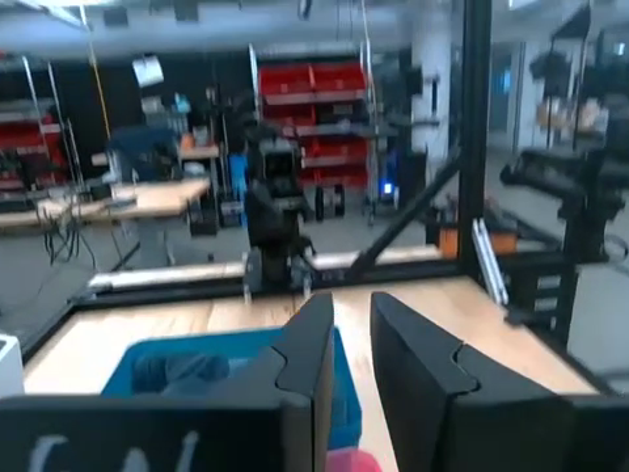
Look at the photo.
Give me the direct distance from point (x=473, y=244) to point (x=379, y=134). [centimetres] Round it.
380 cm
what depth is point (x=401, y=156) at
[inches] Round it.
168 in
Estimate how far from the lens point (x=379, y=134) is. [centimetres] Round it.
442 cm
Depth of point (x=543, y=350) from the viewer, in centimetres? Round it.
57 cm
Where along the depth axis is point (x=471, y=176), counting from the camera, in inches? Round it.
30 in
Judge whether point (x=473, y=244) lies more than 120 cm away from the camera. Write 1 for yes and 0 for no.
0
